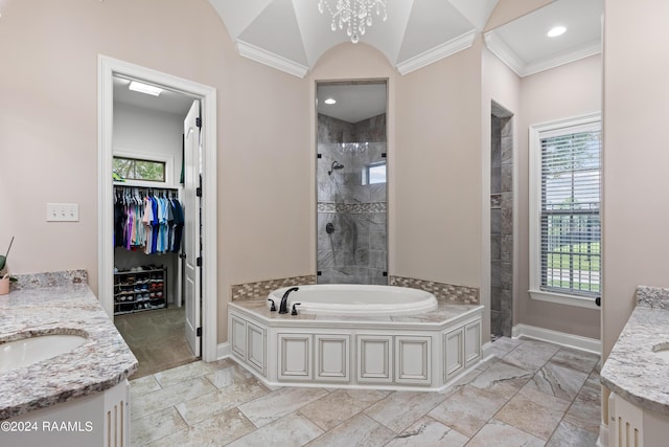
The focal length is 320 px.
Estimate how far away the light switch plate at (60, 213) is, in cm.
211.9
